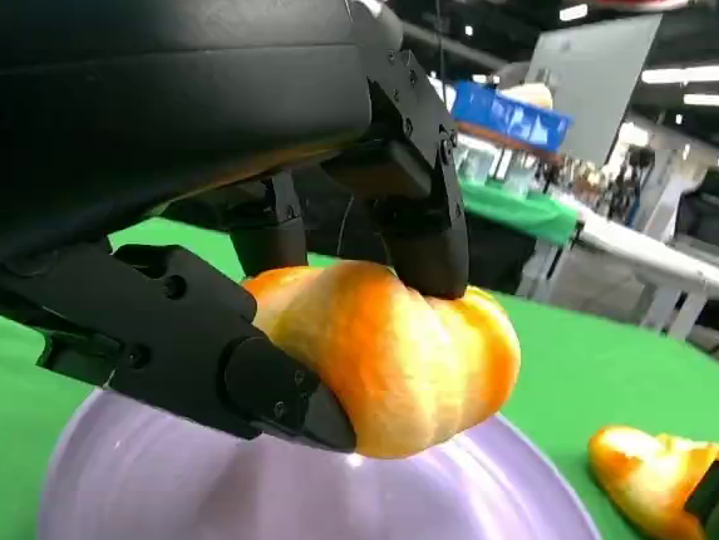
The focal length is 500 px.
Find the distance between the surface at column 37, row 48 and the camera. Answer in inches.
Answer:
approx. 2.1 in
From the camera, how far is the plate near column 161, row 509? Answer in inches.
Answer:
approx. 6.6 in
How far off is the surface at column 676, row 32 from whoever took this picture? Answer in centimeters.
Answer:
approx. 469.1 cm
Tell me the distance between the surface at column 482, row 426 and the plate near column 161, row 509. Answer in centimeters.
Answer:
approx. 14.7 cm
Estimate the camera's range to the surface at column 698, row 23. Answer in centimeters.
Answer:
approx. 456.4 cm
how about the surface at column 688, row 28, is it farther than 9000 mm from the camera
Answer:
no
